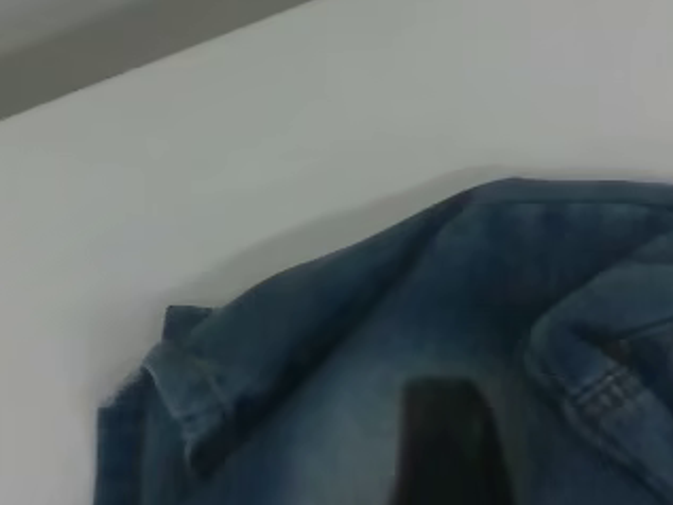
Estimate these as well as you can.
> What depth does the camera see point [599, 266] at, in centimetres? Return JSON.
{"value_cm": 47.6}
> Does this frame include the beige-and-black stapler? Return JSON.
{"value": false}
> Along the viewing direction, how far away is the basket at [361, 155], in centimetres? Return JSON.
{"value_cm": null}
